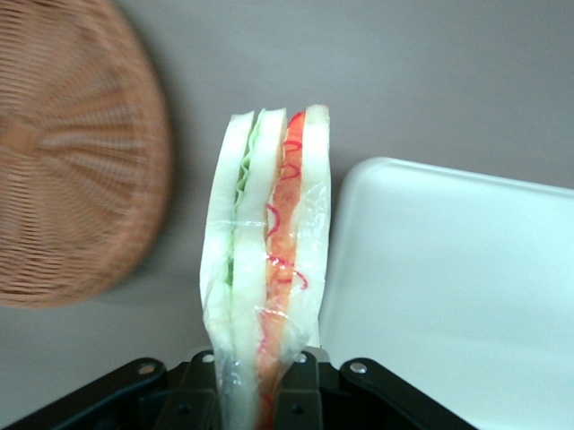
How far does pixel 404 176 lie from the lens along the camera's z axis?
30.1cm

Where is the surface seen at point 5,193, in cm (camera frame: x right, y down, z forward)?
(-26.7, -2.5, 32.5)

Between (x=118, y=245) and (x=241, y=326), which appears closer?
(x=241, y=326)

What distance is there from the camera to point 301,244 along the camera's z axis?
0.13 metres

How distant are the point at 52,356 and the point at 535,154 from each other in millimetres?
528

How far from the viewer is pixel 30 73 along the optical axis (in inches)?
11.50

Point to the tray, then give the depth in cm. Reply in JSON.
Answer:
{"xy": [457, 287], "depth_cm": 32.5}

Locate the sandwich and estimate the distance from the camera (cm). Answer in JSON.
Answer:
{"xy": [269, 260], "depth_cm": 12.7}

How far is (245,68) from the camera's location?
0.29m

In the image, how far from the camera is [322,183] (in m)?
0.14

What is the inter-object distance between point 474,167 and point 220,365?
27.4cm

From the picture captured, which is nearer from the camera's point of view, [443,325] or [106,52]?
[106,52]

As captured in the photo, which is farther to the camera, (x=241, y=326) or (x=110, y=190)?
(x=110, y=190)

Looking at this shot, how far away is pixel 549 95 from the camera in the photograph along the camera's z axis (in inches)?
10.91

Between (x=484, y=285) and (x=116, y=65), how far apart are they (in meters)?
0.38

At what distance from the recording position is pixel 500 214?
303 mm

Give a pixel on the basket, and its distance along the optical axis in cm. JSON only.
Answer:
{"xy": [72, 169], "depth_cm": 31.0}

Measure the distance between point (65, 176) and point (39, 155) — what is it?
0.03m

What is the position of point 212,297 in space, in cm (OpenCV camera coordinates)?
(-2.7, 2.8, 12.3)

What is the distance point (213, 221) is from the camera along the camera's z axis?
13.9 centimetres
